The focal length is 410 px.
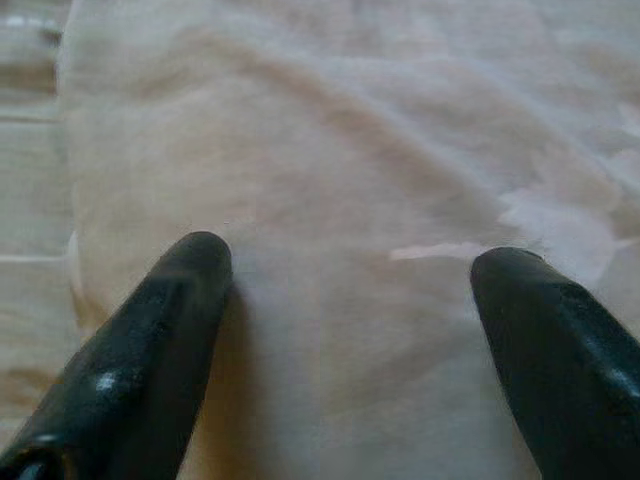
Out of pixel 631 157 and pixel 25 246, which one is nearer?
pixel 631 157

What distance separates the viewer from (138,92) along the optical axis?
0.135 m

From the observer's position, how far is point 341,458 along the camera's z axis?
3.65 inches

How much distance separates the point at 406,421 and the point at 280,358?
0.033 m

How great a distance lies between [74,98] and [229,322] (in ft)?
0.326

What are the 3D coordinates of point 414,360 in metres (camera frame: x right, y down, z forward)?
(0.023, 0.030, 0.099)

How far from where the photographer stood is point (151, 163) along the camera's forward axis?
12.5 centimetres

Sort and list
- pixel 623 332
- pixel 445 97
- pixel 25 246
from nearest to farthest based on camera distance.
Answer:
1. pixel 623 332
2. pixel 445 97
3. pixel 25 246

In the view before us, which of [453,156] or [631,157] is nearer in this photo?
[453,156]

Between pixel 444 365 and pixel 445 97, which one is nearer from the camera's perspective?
pixel 444 365

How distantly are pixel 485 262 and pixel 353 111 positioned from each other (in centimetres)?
6.8

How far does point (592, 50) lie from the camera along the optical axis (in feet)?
0.588

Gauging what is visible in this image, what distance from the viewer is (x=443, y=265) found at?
115 mm

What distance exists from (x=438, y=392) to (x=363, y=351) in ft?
0.066

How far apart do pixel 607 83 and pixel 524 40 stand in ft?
0.132

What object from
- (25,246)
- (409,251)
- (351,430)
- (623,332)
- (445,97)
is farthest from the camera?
(25,246)

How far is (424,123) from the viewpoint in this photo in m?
0.139

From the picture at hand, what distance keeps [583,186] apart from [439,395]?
99 millimetres

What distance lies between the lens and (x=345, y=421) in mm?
96

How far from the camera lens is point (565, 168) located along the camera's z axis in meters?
0.146

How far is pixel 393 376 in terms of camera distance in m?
0.098

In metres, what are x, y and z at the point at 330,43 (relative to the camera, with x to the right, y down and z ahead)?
(0.004, -0.072, 0.147)

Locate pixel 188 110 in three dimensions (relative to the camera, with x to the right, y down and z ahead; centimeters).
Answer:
(-4.2, -4.2, 13.0)
